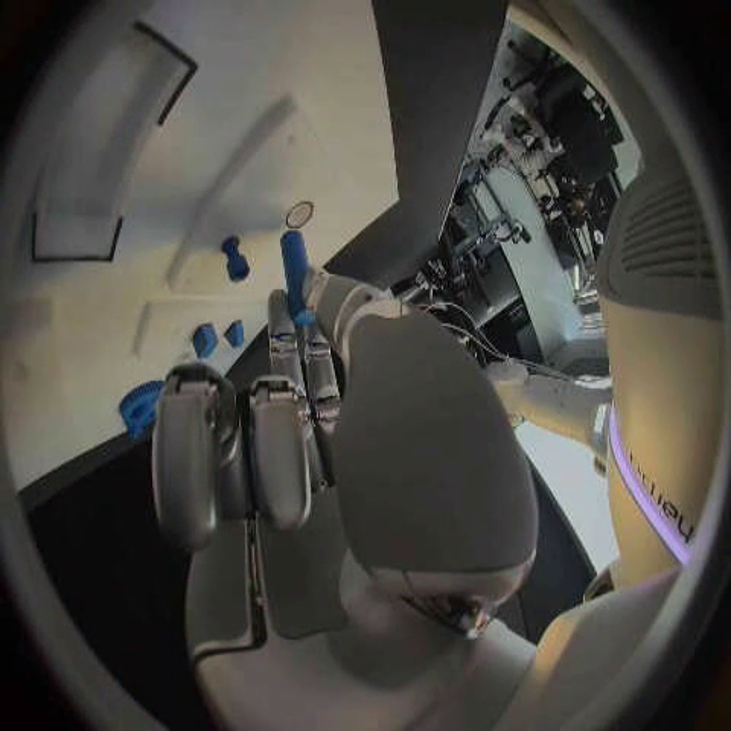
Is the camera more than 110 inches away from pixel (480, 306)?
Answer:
no
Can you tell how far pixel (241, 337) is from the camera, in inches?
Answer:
7.6 inches
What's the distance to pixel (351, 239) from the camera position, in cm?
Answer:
22.0 centimeters
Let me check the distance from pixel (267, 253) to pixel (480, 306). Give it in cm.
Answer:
142.9 centimeters
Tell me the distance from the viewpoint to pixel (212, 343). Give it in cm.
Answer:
15.1 centimeters
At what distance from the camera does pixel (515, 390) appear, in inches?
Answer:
14.9 inches
